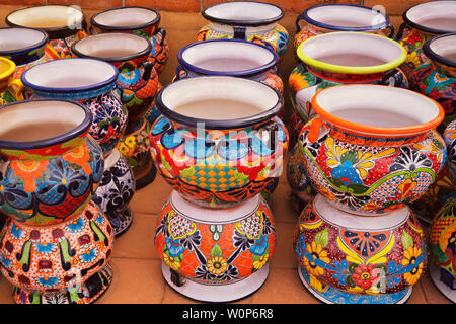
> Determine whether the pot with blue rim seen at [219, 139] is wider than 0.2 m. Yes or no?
Yes.
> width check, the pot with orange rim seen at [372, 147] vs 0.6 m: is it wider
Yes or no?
No.
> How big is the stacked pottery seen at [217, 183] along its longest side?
0.61 m.
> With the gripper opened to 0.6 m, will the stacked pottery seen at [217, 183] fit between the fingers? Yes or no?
Yes.
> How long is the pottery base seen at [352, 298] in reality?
0.28 m.
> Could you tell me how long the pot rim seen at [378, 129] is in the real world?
0.32 m.
